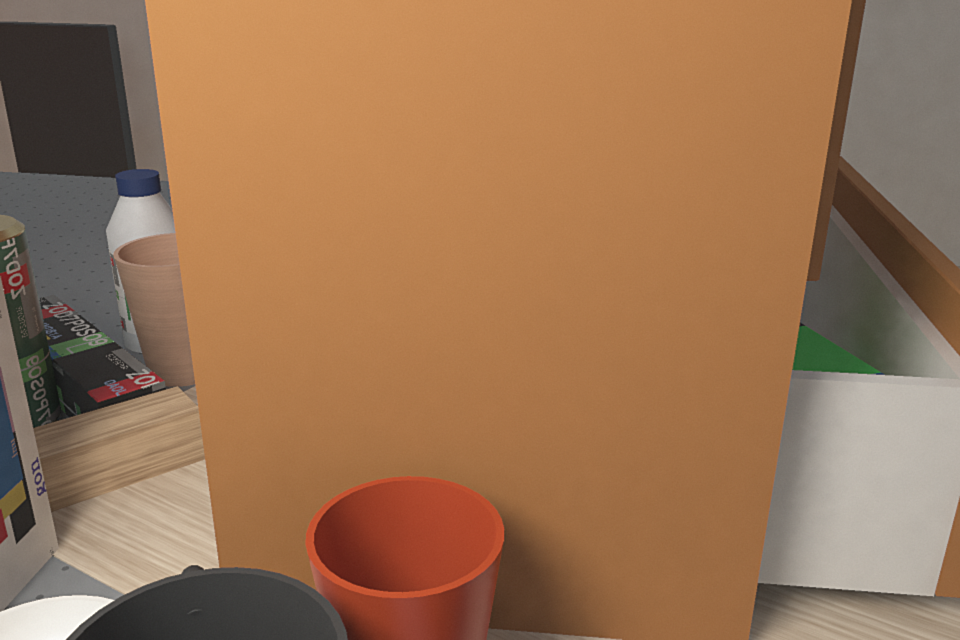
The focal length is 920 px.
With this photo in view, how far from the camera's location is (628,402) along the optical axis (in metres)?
0.373

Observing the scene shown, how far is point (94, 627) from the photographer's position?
29.6 centimetres

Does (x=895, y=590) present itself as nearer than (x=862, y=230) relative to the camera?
Yes

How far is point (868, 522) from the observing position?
1.358 ft

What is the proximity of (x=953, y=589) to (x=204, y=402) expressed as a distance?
347mm

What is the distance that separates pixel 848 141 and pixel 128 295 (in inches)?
125.30

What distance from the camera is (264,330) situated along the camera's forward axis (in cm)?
37.8

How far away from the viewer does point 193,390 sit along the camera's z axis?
0.639m

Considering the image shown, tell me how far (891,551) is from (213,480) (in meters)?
0.308

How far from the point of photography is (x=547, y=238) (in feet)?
1.145

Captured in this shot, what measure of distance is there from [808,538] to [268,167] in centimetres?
28.8

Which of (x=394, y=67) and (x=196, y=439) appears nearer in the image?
(x=394, y=67)

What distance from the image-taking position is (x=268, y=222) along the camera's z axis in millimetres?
359

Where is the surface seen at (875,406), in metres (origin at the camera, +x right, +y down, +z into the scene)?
(0.168, 0.037, 0.391)

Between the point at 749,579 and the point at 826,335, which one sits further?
the point at 826,335

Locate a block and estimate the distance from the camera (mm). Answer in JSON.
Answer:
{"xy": [118, 446], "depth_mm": 520}

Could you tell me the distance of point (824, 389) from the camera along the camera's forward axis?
15.37 inches

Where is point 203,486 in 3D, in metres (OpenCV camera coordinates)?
(-0.160, 0.096, 0.532)
